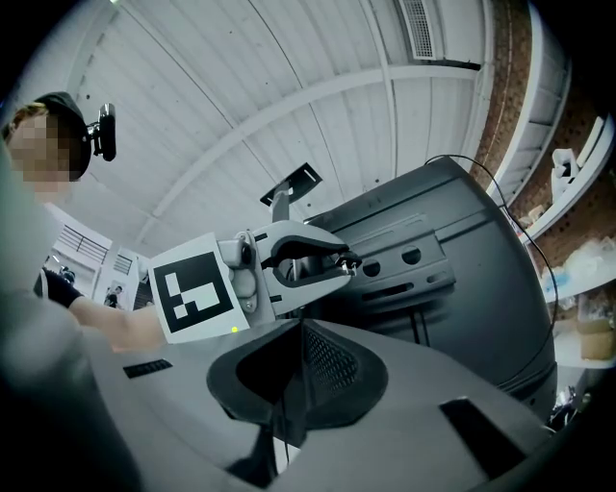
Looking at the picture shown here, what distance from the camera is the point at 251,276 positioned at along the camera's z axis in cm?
12.9

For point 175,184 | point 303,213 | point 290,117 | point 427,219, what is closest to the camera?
point 427,219

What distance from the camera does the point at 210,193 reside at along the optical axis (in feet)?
5.522

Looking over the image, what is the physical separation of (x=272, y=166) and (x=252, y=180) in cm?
31.2

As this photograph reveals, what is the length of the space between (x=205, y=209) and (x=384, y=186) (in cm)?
231.5

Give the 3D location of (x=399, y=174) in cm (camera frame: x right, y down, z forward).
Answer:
(130.6, -100.2, 168.8)

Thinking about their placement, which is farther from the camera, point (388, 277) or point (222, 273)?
point (388, 277)

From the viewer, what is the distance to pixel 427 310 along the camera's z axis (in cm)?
20.9

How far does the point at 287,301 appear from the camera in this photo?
0.459 feet

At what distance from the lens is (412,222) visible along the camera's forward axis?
0.694 feet

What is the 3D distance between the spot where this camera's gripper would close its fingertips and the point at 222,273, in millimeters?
67

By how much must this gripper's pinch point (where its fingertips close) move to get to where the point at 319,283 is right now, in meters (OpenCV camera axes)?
(0.022, -0.015, 0.041)

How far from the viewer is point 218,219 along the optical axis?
214.0 cm

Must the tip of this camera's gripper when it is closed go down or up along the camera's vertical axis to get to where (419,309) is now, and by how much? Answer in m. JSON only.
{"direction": "down", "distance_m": 0.063}

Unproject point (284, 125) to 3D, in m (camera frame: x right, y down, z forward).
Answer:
(-0.191, -1.145, 1.137)

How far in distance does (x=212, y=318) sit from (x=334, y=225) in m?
0.409

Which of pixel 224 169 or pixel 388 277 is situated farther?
pixel 224 169

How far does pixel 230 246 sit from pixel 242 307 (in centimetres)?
5.7

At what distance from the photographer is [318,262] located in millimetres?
270

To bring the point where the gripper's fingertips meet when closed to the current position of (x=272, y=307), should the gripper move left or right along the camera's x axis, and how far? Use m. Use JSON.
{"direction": "left", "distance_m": 0.024}

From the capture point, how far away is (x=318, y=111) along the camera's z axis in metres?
1.045

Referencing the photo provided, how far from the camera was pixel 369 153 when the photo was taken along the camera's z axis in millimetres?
1434

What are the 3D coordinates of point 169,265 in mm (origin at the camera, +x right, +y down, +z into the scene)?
(-104, 14, 89)

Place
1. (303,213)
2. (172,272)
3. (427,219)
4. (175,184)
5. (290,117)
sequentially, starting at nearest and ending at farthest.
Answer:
(172,272), (427,219), (290,117), (175,184), (303,213)

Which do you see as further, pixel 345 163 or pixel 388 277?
pixel 345 163

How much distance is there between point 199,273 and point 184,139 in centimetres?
185.0

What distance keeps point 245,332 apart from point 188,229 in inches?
115.48
